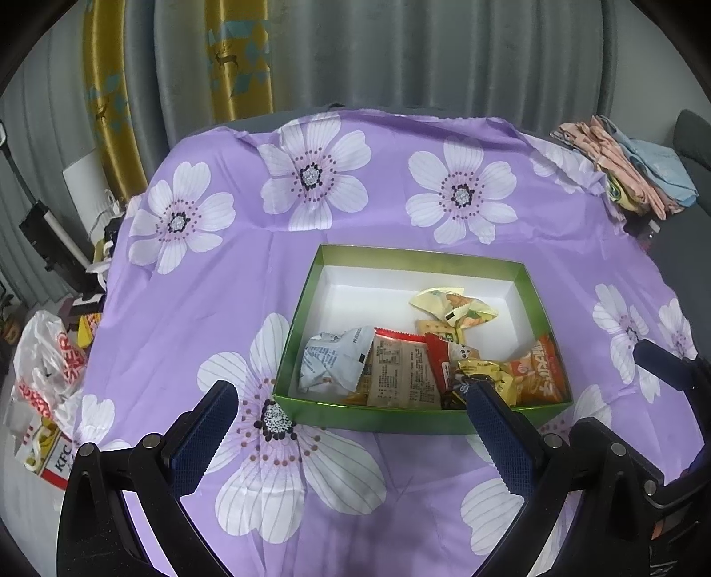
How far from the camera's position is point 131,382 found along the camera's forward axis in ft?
0.840

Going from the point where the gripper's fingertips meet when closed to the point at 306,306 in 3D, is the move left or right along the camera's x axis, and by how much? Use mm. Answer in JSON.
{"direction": "left", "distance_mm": 48}

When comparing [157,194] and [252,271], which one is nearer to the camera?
[252,271]

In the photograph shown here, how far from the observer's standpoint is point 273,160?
0.412 metres

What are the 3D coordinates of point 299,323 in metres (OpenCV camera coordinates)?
(-0.052, 0.020, 0.260)

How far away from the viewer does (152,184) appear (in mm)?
432

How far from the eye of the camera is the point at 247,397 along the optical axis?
10.35 inches

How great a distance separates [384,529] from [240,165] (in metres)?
0.572

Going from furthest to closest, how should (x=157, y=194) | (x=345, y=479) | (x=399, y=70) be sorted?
(x=399, y=70), (x=157, y=194), (x=345, y=479)

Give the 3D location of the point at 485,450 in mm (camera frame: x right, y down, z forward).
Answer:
(130, 145, 219)

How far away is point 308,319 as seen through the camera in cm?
29.6

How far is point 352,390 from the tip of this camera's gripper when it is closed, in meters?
0.102

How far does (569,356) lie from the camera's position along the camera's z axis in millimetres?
280

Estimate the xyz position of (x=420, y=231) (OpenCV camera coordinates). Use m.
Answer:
(0.122, -0.129, 0.475)

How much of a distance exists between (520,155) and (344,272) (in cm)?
45.7

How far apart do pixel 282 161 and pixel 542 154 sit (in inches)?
20.71

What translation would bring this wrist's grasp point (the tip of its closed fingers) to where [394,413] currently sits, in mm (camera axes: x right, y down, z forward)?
(31, 50, 64)

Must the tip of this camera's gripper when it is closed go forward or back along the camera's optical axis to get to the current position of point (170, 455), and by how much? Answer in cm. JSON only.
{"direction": "back", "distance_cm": 7.4}

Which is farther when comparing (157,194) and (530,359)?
(157,194)

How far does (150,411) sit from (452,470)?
0.332 metres

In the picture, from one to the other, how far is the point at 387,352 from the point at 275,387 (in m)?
0.109

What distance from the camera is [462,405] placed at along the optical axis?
205 mm

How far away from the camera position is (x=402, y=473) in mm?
212

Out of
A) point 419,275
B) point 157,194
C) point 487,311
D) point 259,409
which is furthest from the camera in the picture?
point 157,194

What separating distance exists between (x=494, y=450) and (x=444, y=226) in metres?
0.463

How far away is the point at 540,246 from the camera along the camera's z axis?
432mm

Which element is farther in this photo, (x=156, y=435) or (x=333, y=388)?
(x=333, y=388)
